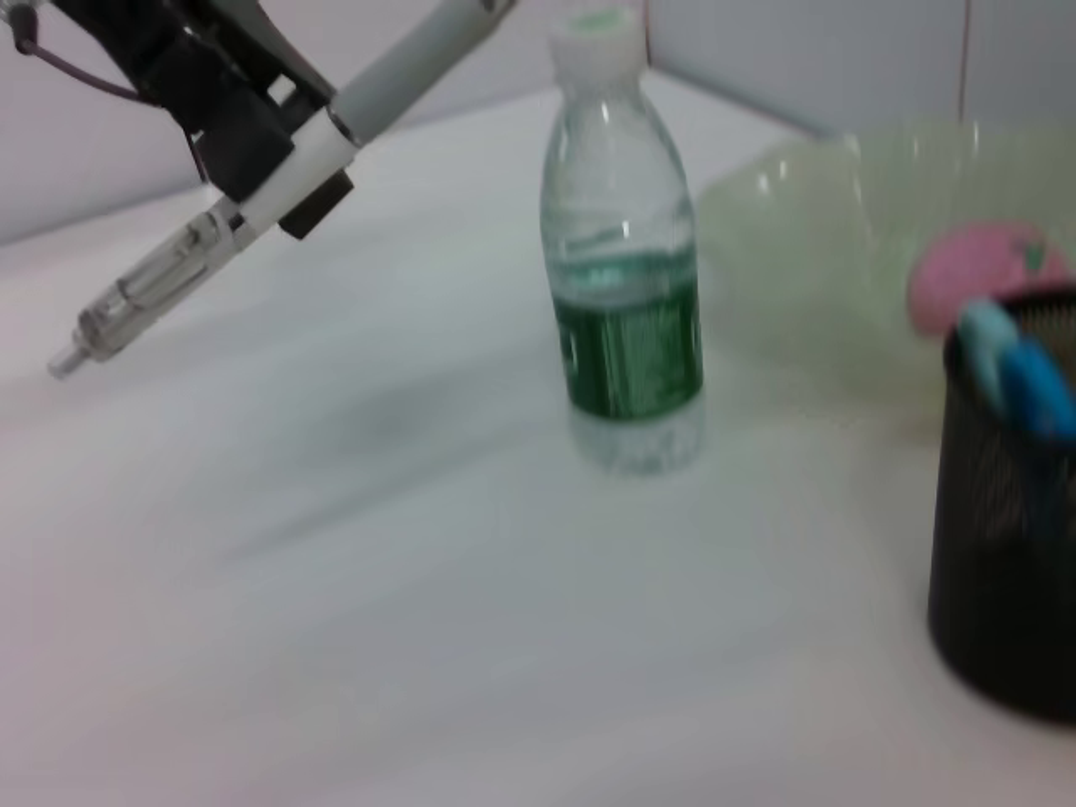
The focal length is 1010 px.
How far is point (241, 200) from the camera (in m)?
0.349
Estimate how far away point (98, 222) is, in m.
0.784
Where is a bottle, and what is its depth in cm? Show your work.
Position in the image: (617, 217)
Endpoints: (544, 246), (693, 238)
Apparent span = sqrt((693 - 544)^2 + (246 - 238)^2) = 149 px
Actual span: about 5.7 cm
Depth = focal length * actual span / apparent span = 1010 * 5.7 / 149 = 38.6 cm
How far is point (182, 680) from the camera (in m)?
0.374
